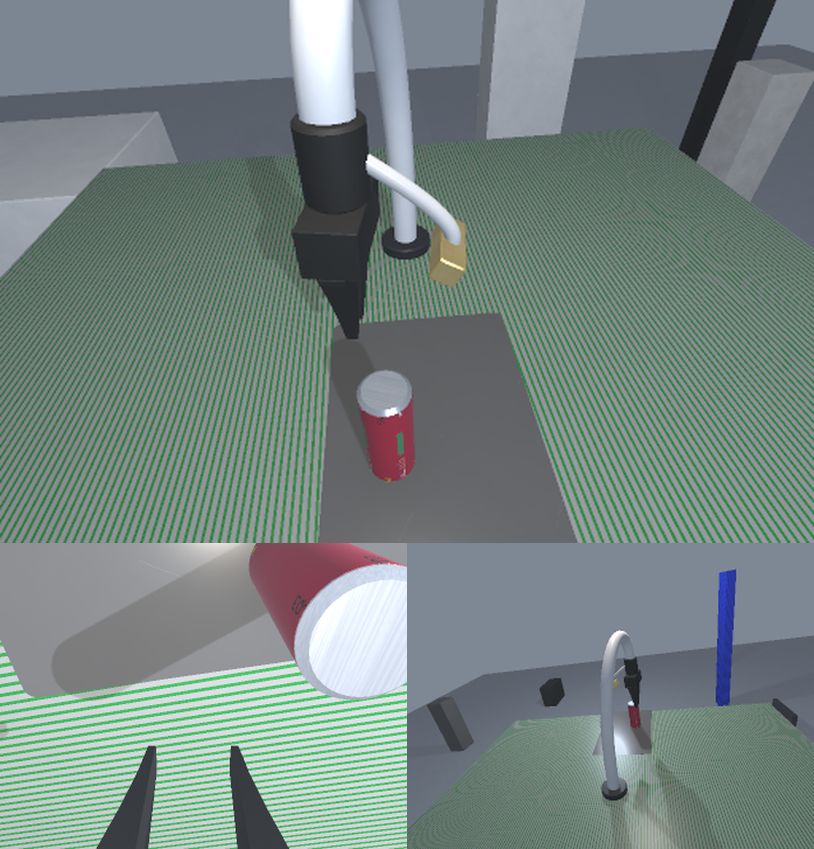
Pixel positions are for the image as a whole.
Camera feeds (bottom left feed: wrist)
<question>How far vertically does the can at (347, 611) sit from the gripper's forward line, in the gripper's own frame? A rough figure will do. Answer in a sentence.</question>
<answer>In the wrist view, the vertical jog that puts the tool tip in line with the can at (347, 611) is 50 mm up.</answer>
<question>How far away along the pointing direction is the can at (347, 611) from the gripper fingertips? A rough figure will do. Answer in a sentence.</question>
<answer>Projected onto the approach axis, the distance from the fingertips to the can at (347, 611) comes to 14 mm.</answer>
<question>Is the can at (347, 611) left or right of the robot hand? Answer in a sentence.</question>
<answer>Relative to the end effector, the can at (347, 611) falls on the right.</answer>
